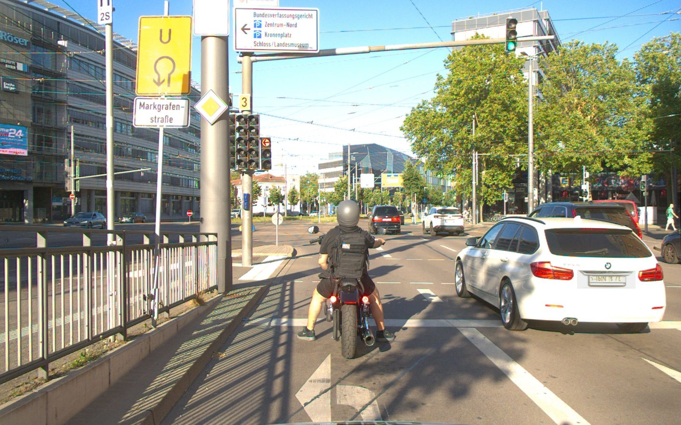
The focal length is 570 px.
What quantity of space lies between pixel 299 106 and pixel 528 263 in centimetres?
2056

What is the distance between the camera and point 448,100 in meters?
62.0

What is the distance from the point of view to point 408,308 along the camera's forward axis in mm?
8989

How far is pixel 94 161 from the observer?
7719 centimetres

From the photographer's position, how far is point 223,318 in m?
7.28

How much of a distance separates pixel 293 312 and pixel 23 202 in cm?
7713

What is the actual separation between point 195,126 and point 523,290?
4.32 metres

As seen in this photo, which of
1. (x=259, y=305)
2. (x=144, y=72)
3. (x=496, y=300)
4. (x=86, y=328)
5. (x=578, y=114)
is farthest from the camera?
(x=578, y=114)

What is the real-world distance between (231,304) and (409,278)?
5.29m

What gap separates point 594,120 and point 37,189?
70.9 meters

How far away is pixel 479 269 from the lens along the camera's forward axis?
917 centimetres

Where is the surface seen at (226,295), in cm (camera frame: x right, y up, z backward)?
(-192, -133, -920)

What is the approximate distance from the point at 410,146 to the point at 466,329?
64.8m

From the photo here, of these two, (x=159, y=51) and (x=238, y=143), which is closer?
(x=159, y=51)

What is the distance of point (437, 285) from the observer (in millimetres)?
11726

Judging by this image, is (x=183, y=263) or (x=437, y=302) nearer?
(x=183, y=263)

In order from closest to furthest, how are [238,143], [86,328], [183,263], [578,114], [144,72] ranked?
1. [86,328]
2. [144,72]
3. [183,263]
4. [238,143]
5. [578,114]

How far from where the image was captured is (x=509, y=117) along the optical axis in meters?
61.6

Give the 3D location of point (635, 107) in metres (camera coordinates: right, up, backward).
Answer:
(31.48, 10.60, -62.41)

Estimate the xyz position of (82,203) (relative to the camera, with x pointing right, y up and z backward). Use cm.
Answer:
(-3566, 72, -7761)

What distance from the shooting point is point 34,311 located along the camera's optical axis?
356cm

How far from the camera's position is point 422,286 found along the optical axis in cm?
1143

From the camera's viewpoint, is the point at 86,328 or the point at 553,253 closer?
the point at 86,328
